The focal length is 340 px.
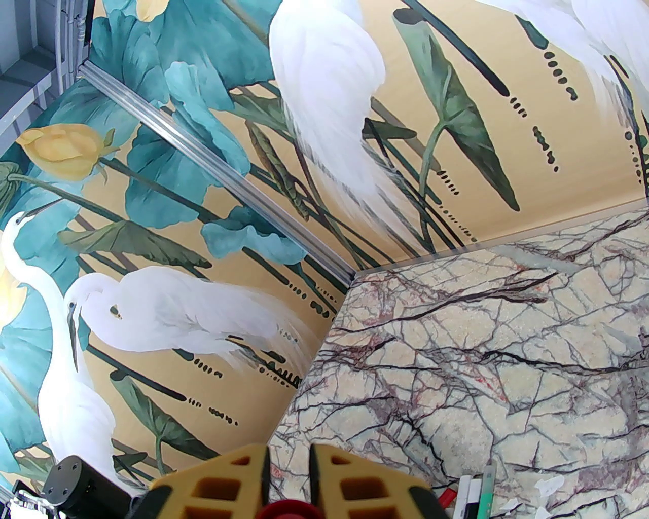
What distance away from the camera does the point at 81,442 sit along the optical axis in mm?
551

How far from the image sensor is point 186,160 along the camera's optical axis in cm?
78.4

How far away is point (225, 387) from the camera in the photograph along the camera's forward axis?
0.73 m

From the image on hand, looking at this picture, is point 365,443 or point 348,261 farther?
point 348,261

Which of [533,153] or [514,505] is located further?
[533,153]

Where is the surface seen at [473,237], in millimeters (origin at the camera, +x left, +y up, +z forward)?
(-339, 47, 573)

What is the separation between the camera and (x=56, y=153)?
62.5cm

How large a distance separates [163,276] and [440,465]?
644 millimetres

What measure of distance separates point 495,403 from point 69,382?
2.524 feet

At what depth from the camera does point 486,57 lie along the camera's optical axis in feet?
0.99

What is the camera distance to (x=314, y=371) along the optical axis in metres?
0.74

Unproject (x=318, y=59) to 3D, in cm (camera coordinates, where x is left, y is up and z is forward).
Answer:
(-3.8, 30.3, 43.9)

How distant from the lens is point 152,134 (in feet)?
2.46

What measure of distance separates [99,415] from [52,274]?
1.052ft

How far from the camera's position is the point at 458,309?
507 millimetres

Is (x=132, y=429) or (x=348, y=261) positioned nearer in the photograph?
(x=132, y=429)

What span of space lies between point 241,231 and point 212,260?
0.10 meters
